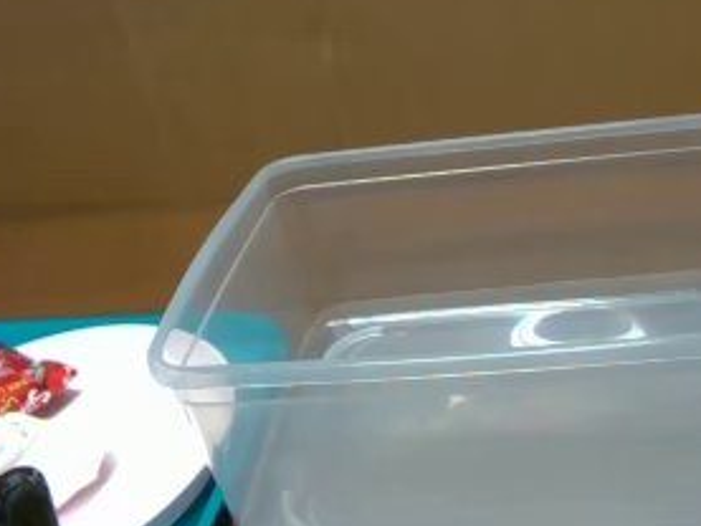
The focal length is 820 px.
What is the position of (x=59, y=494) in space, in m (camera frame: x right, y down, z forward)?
(-0.127, 0.102, 0.387)

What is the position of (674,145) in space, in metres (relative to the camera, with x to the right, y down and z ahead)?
(0.164, -0.059, 0.398)

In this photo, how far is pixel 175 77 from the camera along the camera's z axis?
64.1cm

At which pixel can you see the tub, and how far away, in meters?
(659, 345), 0.243 meters

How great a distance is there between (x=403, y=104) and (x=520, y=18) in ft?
0.355

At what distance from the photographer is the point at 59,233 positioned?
693 millimetres

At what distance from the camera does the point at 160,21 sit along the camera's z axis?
0.620 metres

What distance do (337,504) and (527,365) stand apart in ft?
0.346

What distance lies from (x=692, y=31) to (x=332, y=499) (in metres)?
0.413

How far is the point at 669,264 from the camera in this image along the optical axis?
17.14 inches

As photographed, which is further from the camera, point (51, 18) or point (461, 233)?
point (51, 18)

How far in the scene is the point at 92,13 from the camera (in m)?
0.628

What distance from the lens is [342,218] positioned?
1.451 ft

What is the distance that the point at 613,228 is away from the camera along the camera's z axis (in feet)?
1.407

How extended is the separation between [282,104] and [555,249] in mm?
277

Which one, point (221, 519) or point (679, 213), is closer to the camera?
point (221, 519)

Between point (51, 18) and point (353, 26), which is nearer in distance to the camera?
point (353, 26)

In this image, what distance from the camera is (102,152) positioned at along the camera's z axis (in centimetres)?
69.1
